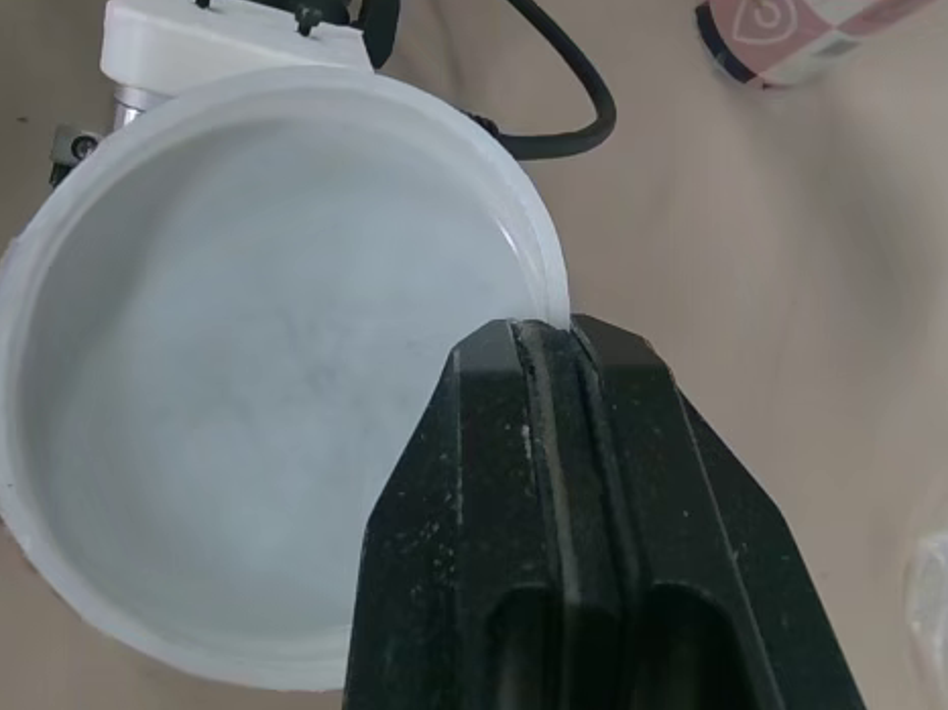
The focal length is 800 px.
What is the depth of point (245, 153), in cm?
9.6
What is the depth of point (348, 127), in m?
0.097
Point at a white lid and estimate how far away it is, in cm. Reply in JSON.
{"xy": [224, 316], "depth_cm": 10.4}
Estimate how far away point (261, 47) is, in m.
0.146
